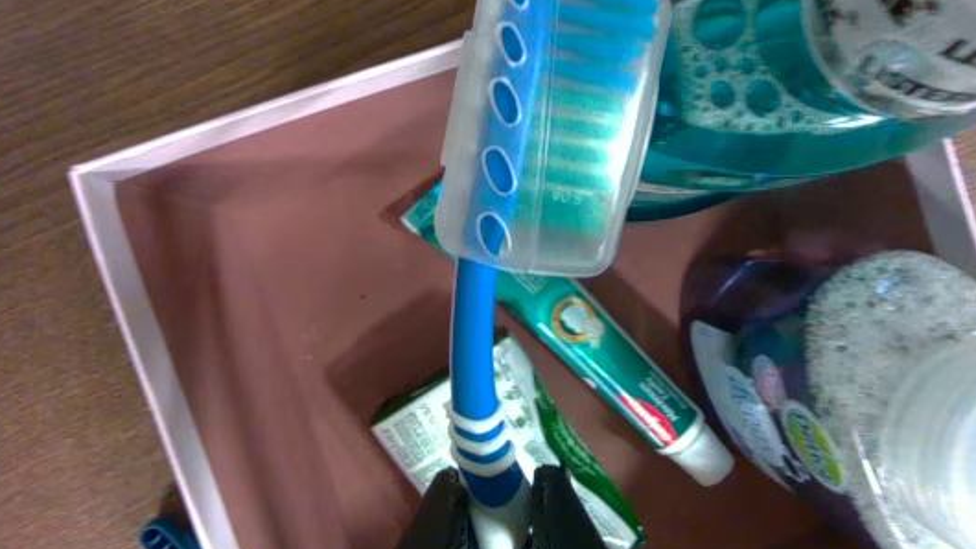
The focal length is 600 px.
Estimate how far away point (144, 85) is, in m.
0.221
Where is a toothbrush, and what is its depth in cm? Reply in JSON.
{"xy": [564, 43], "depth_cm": 7.9}
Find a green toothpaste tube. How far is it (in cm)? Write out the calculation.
Location: (547, 303)
Edge pixels: (597, 391), (638, 346)
Span in pixels = sqrt((638 - 597)^2 + (391 - 346)^2) = 61 px
True span: about 2.1 cm
Depth = focal length * true span / span in pixels = 600 * 2.1 / 61 = 20.7 cm
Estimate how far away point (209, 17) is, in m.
0.221
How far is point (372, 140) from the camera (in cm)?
18.4
